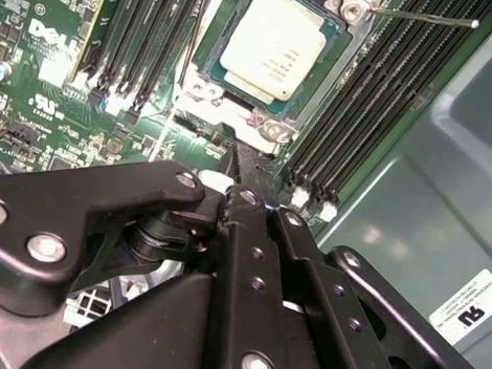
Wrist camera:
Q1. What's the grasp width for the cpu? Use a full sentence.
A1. The real width of the cpu is roughly 4.2 centimeters.

